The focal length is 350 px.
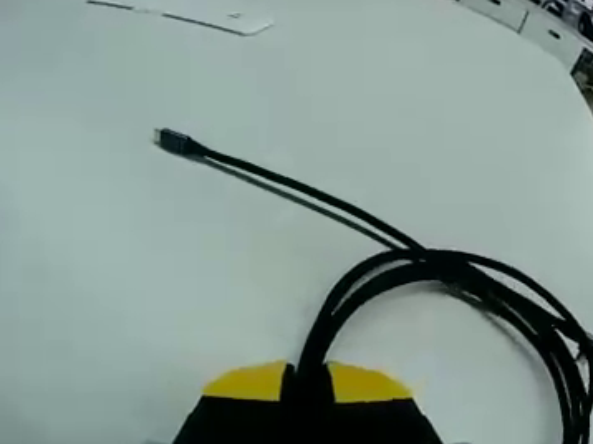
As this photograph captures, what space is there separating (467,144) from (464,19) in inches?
19.27

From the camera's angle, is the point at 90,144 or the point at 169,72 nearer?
the point at 90,144

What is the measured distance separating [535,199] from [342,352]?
0.196 meters

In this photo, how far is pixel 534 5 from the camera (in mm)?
1638

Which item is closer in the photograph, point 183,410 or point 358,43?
point 183,410

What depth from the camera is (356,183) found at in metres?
0.199

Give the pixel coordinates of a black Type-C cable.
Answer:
[486, 290]

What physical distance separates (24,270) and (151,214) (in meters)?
0.075

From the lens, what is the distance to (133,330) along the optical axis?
0.128 metres

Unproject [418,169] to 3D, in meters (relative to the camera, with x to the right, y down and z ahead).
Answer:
(0.079, -0.034, 0.215)

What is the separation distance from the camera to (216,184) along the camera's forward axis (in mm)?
183

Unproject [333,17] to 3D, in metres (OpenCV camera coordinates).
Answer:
(0.046, -0.256, 0.383)

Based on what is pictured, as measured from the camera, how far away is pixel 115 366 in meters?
0.116

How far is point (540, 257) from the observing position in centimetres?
18.4

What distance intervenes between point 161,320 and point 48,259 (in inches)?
2.69

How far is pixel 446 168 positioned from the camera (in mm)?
221

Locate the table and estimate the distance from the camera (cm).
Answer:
(5,242), 13.7 cm

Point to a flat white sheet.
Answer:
(191,14)

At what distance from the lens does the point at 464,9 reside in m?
0.622

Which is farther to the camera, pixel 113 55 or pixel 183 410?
pixel 113 55
